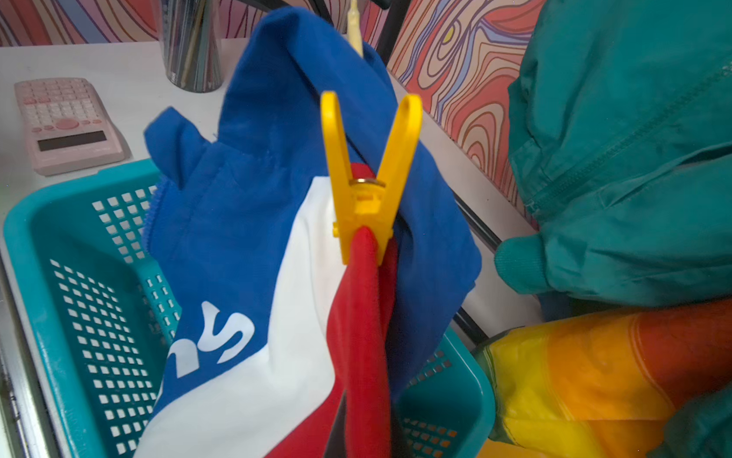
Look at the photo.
Quick one: depth of pixel (113, 36)?
[a] 35.0 centimetres
[b] 51.0 centimetres
[c] 74.4 centimetres
[b] 51.0 centimetres
Quick one: depth of pixel (644, 92)?
[a] 10.4 centimetres
[b] 22.5 centimetres
[b] 22.5 centimetres
Quick one: depth of pixel (114, 441)?
[a] 17.8 centimetres
[b] 1.7 centimetres
[c] 3.7 centimetres
[d] 8.2 centimetres
[a] 17.8 centimetres
Quick one: depth of pixel (139, 338)?
[a] 41.2 centimetres
[b] 17.8 centimetres
[c] 27.1 centimetres
[c] 27.1 centimetres
Quick one: depth of pixel (617, 210)?
[a] 16.5 centimetres
[b] 27.6 centimetres
[a] 16.5 centimetres
